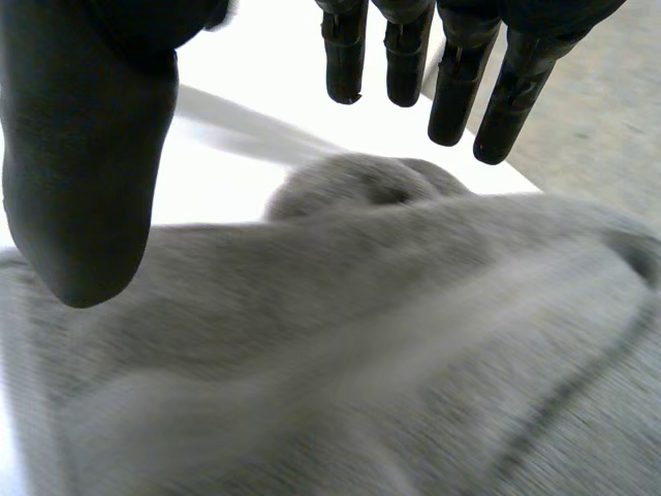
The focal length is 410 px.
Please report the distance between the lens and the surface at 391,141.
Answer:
596 mm.
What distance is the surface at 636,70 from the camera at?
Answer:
578 mm.
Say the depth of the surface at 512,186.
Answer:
633 mm.
